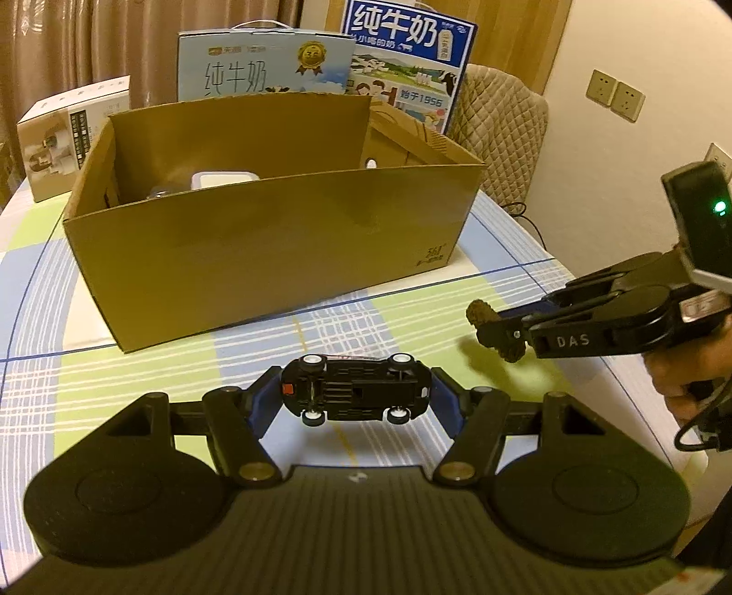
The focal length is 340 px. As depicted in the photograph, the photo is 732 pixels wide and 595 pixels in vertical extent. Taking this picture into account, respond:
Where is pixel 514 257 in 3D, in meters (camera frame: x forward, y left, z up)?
(0.419, -0.208, 0.044)

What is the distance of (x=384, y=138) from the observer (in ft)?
1.317

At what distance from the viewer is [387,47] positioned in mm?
478

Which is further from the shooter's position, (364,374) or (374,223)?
(374,223)

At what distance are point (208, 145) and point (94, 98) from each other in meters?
0.206

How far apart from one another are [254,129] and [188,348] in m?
0.262

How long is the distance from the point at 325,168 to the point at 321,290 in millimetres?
230

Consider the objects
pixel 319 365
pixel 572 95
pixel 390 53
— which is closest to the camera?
pixel 319 365

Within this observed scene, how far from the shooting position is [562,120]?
76.1cm

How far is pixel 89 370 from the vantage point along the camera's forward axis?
0.669 ft

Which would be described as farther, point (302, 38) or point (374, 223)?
point (302, 38)

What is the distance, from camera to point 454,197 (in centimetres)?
29.3

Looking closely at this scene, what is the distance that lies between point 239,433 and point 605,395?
1.169 feet

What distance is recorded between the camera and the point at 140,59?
87.7cm

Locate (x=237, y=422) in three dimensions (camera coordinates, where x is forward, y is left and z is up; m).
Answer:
(0.079, 0.031, -0.034)

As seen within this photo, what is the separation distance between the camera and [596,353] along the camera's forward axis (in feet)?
0.430

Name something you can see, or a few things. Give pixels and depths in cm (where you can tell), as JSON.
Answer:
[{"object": "black toy car", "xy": [354, 389], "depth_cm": 13.8}, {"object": "small white box", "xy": [68, 133]}, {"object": "open cardboard box", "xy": [274, 238], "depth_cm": 22.4}]

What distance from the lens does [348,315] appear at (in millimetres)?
297
